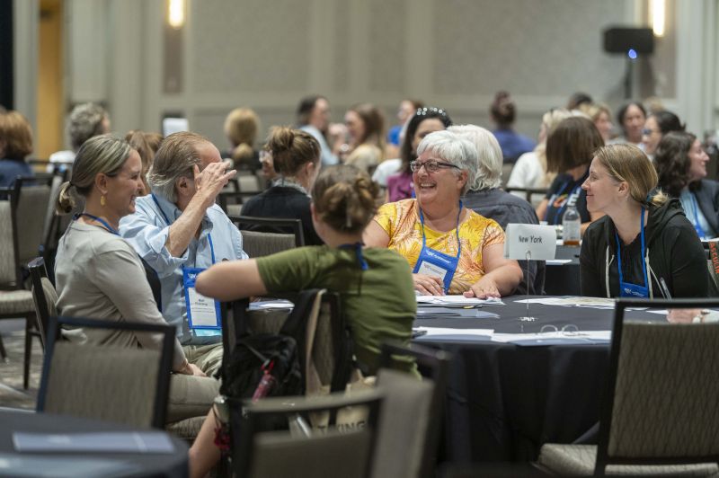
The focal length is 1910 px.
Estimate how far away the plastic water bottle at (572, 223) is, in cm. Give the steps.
Endpoints: (571, 205), (571, 245)
Real span: about 19.7 cm
Apparent span = 245 - 205 = 40 px
Distance = focal length * real span / apparent span = 1910 * 19.7 / 40 = 940.7 cm
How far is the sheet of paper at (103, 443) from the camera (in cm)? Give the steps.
Endpoints: (12, 441), (172, 442)
Real span: about 31.2 cm
Apparent span = sqrt((172 - 12)^2 + (442 - 441)^2) = 160 px
Distance = focal length * real span / apparent span = 1910 * 31.2 / 160 = 372.4 cm
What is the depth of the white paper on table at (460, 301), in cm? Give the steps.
Endpoints: (416, 300), (502, 300)
Real span: about 29.6 cm
Apparent span = 502 - 416 = 86 px
Distance = focal length * real span / apparent span = 1910 * 29.6 / 86 = 657.4 cm
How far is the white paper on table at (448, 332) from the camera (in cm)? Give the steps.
Endpoints: (413, 331), (494, 331)
Real span: about 23.5 cm
Apparent span = 494 - 413 = 81 px
Distance = focal length * real span / apparent span = 1910 * 23.5 / 81 = 554.1 cm
